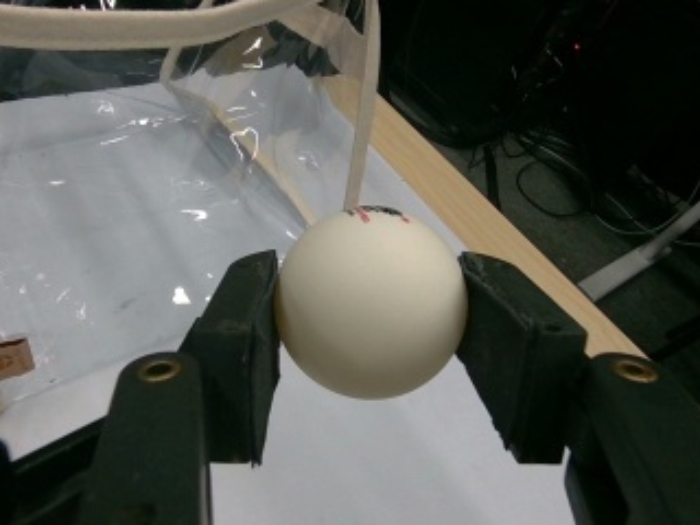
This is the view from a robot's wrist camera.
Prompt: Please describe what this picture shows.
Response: A black two-fingered gripper holds a white ball above a white-covered table, with a clear plastic bag with pale trim behind it.

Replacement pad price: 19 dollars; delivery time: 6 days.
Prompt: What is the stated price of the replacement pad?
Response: The replacement pad is priced at 19 dollars.

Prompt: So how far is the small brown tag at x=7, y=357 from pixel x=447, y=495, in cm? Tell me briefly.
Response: Estimated: 25.3 cm.

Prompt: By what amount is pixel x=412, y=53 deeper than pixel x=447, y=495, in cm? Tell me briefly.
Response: 124.1 cm.

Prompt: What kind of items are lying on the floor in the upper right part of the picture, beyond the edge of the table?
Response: Cables

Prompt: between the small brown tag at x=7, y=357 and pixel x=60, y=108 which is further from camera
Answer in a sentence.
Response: The more distant is pixel x=60, y=108.

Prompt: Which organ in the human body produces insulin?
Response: The pancreas

